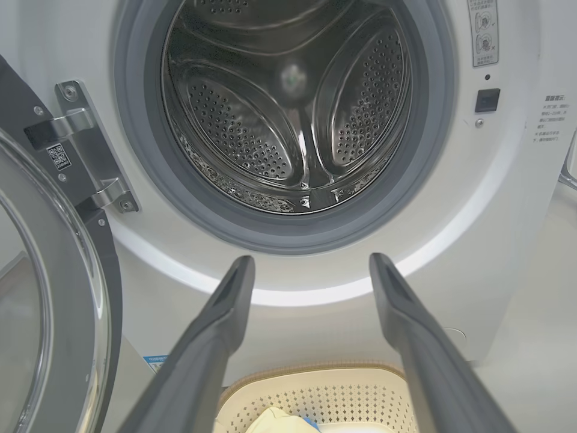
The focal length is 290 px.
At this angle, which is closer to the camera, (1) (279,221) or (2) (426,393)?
(2) (426,393)

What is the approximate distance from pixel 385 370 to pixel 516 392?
282 mm

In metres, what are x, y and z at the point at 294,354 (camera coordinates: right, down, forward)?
(0.009, 0.226, 0.469)

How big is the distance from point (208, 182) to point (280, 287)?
6.74 inches

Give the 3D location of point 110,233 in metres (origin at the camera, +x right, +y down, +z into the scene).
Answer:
(-0.192, 0.018, 0.324)

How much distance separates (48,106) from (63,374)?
0.245 m

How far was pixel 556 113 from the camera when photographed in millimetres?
272

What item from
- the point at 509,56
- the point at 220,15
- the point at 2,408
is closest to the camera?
the point at 2,408

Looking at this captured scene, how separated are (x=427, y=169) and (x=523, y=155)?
0.321ft

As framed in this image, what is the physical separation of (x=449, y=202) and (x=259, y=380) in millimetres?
350

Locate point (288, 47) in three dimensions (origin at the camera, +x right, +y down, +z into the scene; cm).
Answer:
(-0.1, -31.8, 56.8)

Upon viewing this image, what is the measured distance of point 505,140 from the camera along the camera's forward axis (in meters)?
0.299

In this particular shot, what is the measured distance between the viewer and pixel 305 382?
0.421 m

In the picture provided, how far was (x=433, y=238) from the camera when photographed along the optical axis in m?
0.365

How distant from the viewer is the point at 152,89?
303 mm

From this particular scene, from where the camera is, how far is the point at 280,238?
37.6 cm

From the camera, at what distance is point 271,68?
0.589 meters

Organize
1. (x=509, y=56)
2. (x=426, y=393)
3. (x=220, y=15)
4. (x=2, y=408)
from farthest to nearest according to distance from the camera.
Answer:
(x=220, y=15)
(x=509, y=56)
(x=2, y=408)
(x=426, y=393)

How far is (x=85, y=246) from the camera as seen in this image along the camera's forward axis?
0.649ft

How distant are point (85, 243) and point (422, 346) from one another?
212 mm

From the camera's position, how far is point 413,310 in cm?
7.7

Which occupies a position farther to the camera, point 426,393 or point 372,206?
point 372,206
